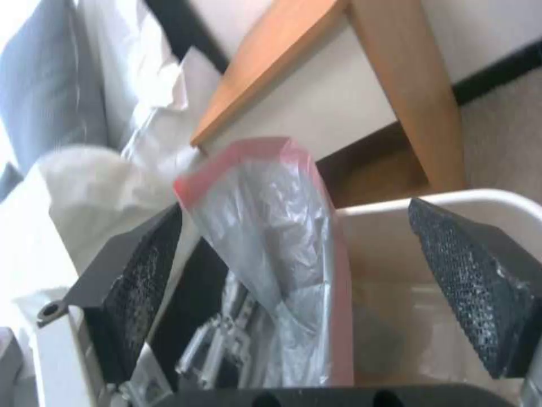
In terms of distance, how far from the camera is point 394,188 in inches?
26.20

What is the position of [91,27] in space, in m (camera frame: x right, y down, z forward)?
(-0.426, -0.312, 0.648)

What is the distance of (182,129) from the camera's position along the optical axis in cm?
68.3

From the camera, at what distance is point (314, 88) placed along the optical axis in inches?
16.59

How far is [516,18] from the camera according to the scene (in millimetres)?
564

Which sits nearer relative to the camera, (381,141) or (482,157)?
(482,157)

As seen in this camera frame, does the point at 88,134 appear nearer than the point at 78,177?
No

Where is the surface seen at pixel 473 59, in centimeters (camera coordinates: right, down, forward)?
(47.9, -25.2, 63.4)

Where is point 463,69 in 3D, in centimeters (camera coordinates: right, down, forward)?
(47.0, -24.1, 65.6)

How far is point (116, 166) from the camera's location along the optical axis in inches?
19.00

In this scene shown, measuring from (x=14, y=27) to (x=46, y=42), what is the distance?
0.121 m

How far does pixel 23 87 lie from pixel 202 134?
40.2cm

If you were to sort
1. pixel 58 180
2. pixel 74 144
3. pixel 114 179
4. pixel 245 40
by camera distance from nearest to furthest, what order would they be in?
pixel 58 180 < pixel 114 179 < pixel 74 144 < pixel 245 40

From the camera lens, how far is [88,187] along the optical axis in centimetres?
42.7

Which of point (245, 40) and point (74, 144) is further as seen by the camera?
point (245, 40)

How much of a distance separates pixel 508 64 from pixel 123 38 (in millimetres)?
906

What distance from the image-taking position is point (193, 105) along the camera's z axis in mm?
706

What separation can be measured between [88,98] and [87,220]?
32.4cm

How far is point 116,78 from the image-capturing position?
0.678 metres

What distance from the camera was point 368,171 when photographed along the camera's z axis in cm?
75.7

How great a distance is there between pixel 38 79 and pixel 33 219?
34.2cm

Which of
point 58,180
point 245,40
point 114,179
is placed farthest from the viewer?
point 245,40

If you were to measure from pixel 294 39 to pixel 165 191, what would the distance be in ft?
1.194
